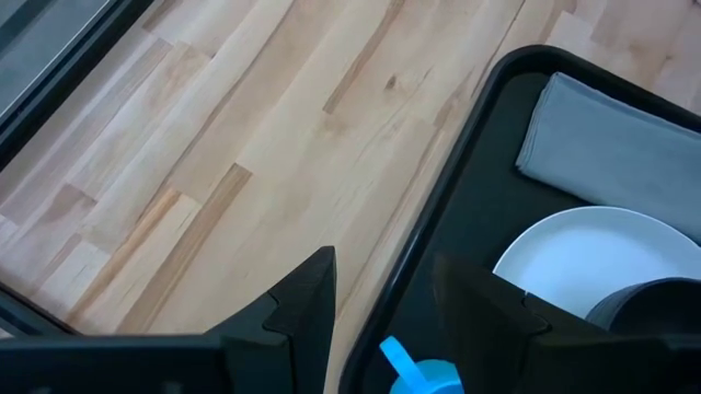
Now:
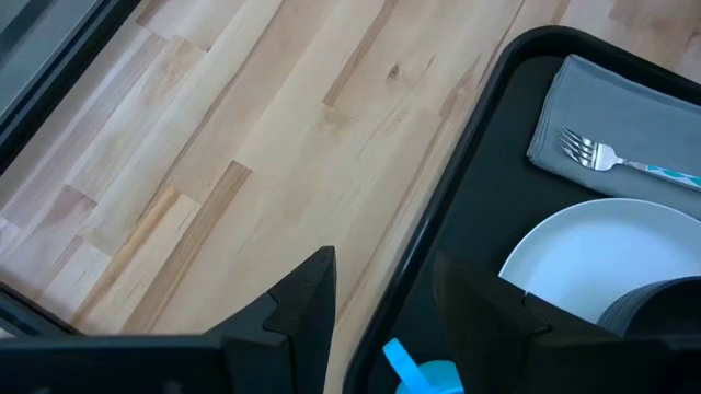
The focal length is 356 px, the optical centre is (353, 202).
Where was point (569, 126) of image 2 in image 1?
[555, 139]
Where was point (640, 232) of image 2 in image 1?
[622, 239]
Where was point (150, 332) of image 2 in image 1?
[148, 330]
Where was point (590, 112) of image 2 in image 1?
[575, 125]
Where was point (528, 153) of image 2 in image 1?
[517, 163]
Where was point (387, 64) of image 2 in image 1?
[385, 75]
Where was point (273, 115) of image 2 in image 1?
[274, 120]
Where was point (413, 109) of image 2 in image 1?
[409, 119]
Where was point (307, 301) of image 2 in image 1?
on the gripper
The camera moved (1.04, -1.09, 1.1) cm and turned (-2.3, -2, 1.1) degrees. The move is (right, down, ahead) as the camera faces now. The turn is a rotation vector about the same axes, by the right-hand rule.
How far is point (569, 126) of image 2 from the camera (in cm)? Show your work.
In image 1: (555, 139)
Lens distortion: small
Without the rotation = (555, 139) rotated by (2.3, 2, -1.1) degrees = (572, 119)
Disparity in y = 119 - 126 = -7 px, too small to triangulate
Estimated depth ≈ 36.0 cm
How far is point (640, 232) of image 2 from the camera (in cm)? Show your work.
In image 1: (622, 239)
Lens distortion: small
Without the rotation = (622, 239) rotated by (2.3, 2, -1.1) degrees = (642, 220)
Disparity in y = 220 - 232 = -12 px
Pixels from centre = 220 - 202 = 18 px
Depth = (focal length · move down - pixels from centre · move ahead) / disparity = (356 · (-1.09) - 18 · 1.1) / (-12) = (-388.04 - 19.8) / (-12) = -407.84 / (-12) = 34.0 cm
